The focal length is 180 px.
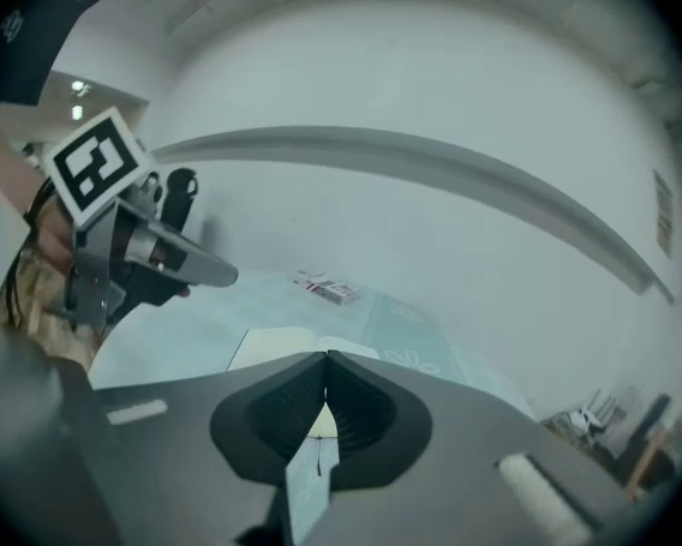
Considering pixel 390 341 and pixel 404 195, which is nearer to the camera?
pixel 390 341

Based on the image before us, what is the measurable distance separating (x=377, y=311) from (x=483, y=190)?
0.778 m

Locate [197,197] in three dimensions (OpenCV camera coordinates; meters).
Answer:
(-1.251, -0.661, 1.245)

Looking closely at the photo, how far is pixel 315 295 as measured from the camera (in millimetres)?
643

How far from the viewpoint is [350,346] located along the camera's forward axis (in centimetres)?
38.8

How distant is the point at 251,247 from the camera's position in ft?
3.669

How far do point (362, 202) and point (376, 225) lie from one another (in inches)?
5.53

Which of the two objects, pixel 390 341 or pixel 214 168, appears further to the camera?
pixel 214 168

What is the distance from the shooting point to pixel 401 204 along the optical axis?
2.742 ft

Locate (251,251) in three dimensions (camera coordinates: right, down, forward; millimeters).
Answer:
(-597, -143, 1122)

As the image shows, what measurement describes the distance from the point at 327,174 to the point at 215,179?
978 millimetres

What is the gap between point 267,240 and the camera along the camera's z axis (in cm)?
107.4

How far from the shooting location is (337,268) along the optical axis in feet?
3.167

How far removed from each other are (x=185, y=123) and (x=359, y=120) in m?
1.692

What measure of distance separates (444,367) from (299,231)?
3.024 feet

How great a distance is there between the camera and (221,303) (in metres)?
0.405

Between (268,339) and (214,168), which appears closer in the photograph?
(268,339)

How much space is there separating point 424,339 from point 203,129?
1932 millimetres

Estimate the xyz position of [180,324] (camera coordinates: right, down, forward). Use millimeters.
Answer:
(-315, 105, 278)

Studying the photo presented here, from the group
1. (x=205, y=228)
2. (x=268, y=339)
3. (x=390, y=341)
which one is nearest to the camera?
(x=268, y=339)

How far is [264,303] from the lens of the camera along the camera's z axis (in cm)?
48.3

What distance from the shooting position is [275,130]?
2.745 feet

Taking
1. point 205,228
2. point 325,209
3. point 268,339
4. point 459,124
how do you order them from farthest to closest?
1. point 205,228
2. point 325,209
3. point 459,124
4. point 268,339
